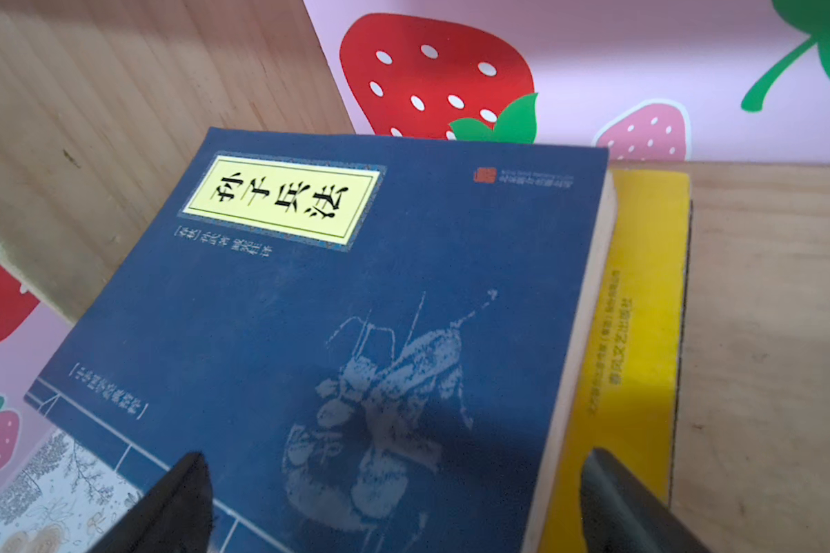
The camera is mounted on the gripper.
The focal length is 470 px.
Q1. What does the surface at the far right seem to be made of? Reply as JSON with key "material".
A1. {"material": "wood"}

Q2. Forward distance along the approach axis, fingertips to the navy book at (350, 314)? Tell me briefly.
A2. 5.3 centimeters.

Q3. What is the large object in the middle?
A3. It is a dark blue book with a Chinese title on its cover.

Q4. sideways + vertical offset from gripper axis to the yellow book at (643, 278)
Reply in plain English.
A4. Needs 7.8 centimeters right and 0.7 centimeters up to point at the yellow book at (643, 278).

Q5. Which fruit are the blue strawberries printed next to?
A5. The strawberries are red and pink, not blue.

